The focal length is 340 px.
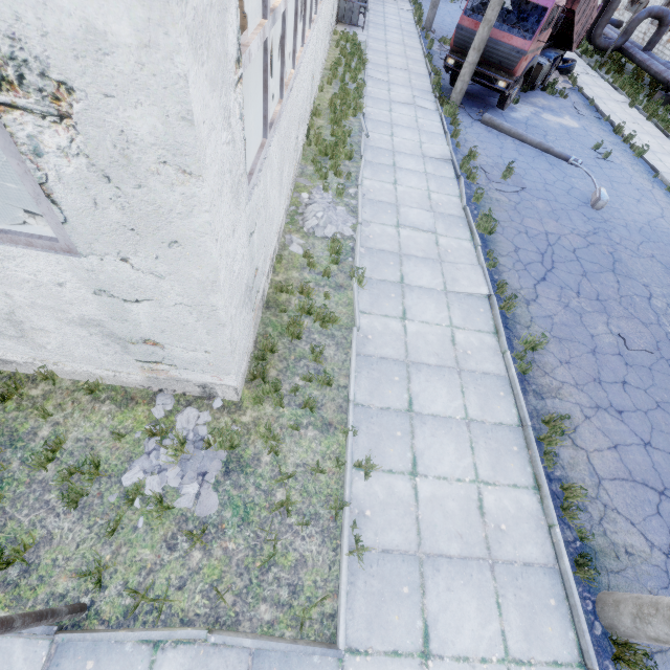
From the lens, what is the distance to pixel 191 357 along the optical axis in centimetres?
425

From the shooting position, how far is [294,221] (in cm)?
800

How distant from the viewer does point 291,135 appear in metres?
6.66

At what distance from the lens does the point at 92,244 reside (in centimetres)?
282

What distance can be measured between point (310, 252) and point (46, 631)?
675 centimetres

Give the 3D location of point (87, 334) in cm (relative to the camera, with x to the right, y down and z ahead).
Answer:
(-294, -1, 398)

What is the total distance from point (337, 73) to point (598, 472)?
15.4 metres

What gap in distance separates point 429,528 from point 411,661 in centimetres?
140

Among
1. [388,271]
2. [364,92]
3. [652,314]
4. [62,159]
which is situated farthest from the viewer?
[364,92]

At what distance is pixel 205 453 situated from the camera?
4719 mm

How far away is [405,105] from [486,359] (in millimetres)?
11639

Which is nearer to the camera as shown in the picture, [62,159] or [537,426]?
[62,159]

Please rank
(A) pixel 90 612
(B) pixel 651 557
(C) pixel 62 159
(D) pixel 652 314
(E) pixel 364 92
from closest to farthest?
(C) pixel 62 159 < (A) pixel 90 612 < (B) pixel 651 557 < (D) pixel 652 314 < (E) pixel 364 92

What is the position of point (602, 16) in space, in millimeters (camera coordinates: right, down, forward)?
(16680, -19879, 20891)

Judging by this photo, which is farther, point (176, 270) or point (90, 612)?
point (90, 612)

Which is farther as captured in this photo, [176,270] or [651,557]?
[651,557]

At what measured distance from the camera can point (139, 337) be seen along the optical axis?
13.0 feet

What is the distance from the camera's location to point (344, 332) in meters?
6.36

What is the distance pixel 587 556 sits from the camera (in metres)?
4.62

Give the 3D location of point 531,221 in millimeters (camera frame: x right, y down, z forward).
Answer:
(5727, -3314, 9773)

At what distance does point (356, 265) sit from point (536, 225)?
612cm

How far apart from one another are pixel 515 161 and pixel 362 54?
8.51m

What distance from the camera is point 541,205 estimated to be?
1041 centimetres
